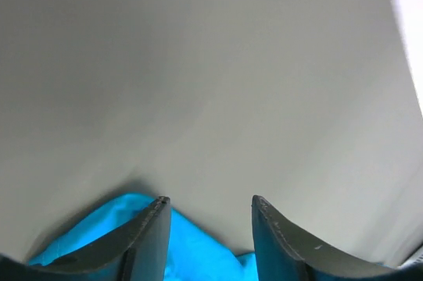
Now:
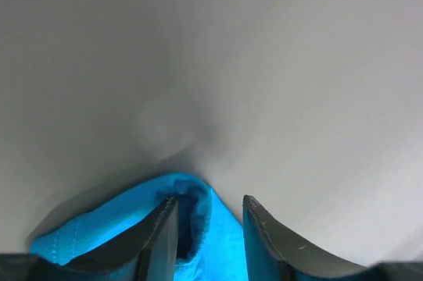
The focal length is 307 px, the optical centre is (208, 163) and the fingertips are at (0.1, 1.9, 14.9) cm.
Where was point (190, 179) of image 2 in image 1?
[145, 197]
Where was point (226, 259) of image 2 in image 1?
[194, 260]
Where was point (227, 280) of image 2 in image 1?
[202, 279]
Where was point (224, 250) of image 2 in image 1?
[190, 252]
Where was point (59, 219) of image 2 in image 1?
[44, 242]
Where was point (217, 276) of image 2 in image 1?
[190, 275]
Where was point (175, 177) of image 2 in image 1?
[131, 197]
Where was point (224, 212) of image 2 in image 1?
[181, 221]
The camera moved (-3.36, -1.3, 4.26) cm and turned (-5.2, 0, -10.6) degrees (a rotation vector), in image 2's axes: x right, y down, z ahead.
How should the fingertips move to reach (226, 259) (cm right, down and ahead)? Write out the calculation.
In image 1: (194, 260)
Lens distortion: small
Without the rotation = (194, 260) rotated by (5.2, 0, 10.6) degrees = (180, 226)
Parallax in x = 180 - 226 = -46 px
Pixels from centre = 180 - 208 = -28 px
Depth = (focal length * move right - pixels from centre * move ahead) / parallax = (307 * (-3.36) - (-28) * 4.26) / (-46) = (-1031.52 - (-119.28)) / (-46) = -912.24 / (-46) = 19.8 cm
Right of the camera = (x - centre x) * depth / focal length = (226 - 208) * 19.8 / 307 = 1.2 cm
Down from the camera = (y - centre y) * depth / focal length = (259 - 163) * 19.8 / 307 = 6.2 cm
Offset = (right, down, depth) - fingertips = (1.2, 6.2, 19.8) - (0.1, 1.9, 14.9) = (1.1, 4.3, 4.9) cm
Is that point where the fingertips would close? no
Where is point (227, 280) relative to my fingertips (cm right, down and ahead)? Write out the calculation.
In image 1: (202, 279)
Lens distortion: small
Without the rotation = (202, 279) rotated by (5.2, 0, 10.6) degrees = (184, 245)
Parallax in x = 184 - 227 = -43 px
Pixels from centre = 184 - 208 = -24 px
Depth = (focal length * move right - pixels from centre * move ahead) / parallax = (307 * (-3.36) - (-24) * 4.26) / (-43) = (-1031.52 - (-102.24)) / (-43) = -929.28 / (-43) = 21.6 cm
Right of the camera = (x - centre x) * depth / focal length = (227 - 208) * 21.6 / 307 = 1.3 cm
Down from the camera = (y - centre y) * depth / focal length = (280 - 163) * 21.6 / 307 = 8.2 cm
Offset = (right, down, depth) - fingertips = (1.3, 8.2, 21.6) - (0.1, 1.9, 14.9) = (1.2, 6.3, 6.7) cm
Is that point where the fingertips would close? no
